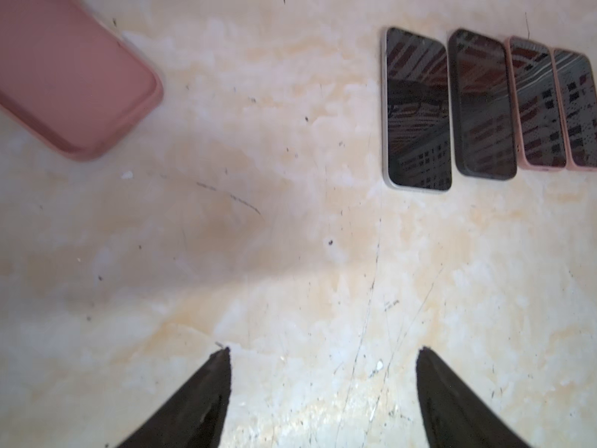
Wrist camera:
depth reading for the loose phone case at (49, 74): 6.8in
farther of the spot at pixel (262, 251) and the spot at pixel (490, 427): the spot at pixel (262, 251)
the spot at pixel (86, 172) camera depth: 6.8in
which nearer the spot at pixel (81, 86) or the spot at pixel (487, 347): the spot at pixel (81, 86)
est. distance the spot at pixel (81, 86) to the loose phone case at (49, 74): 0.7in
viewer distance to the spot at pixel (357, 397): 7.5in
the spot at pixel (364, 373) z-depth: 7.6in
